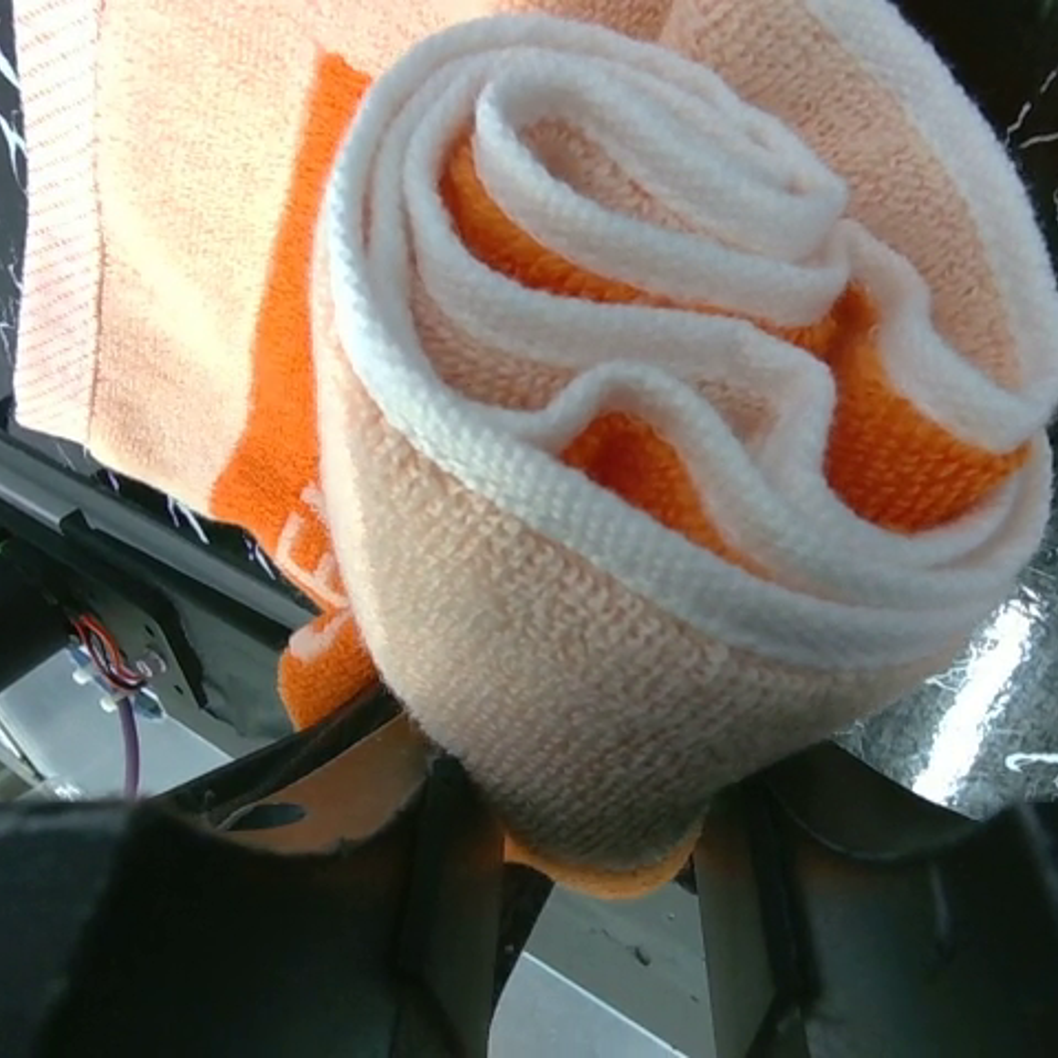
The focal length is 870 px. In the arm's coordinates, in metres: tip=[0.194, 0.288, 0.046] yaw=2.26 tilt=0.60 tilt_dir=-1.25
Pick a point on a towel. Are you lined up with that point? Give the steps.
Towel: pixel (616, 342)
Going straight down, the gripper lands at: (700, 536)
Gap right in the image ≈ 0.023 m, ignoring height (the point only appears left of the landing spot because of the viewpoint)
Gap up in the image ≈ 0.075 m
Image right, in the arm's axes = (cos(yaw), sin(yaw)) = (cos(2.26), sin(2.26)) = (-0.636, 0.772)
Image up, in the arm's axes = (-sin(yaw), cos(yaw)) = (-0.772, -0.636)
Move = gap right · image right + gap up · image up = 0.023 · (-0.636, 0.772) + 0.075 · (-0.772, -0.636) = (-0.073, -0.030) m
Goal = tip + move = (0.194, 0.288) + (-0.073, -0.030) = (0.121, 0.258) m
Length of the move = √((-0.073)² + (-0.030)²) = 0.079 m
Lined up (within 0.02 m)? 0.079 ≥ 0.02, so no
